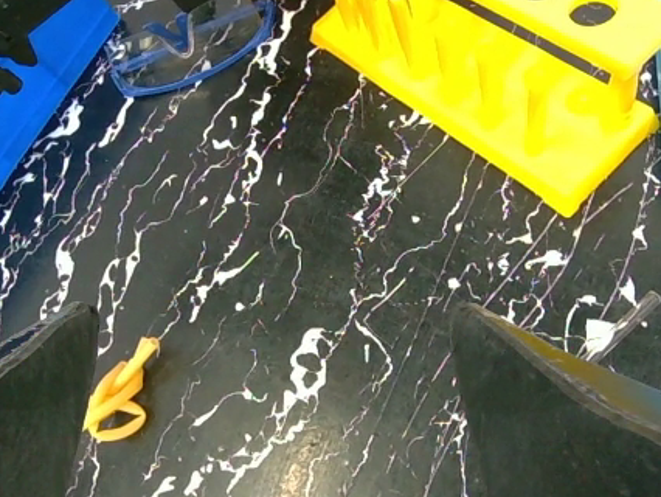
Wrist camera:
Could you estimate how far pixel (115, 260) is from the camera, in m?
0.440
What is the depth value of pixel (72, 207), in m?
0.473
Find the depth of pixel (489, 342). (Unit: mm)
124
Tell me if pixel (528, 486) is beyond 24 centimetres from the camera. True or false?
False.
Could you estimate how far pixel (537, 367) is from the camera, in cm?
10.3
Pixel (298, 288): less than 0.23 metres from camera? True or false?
False.
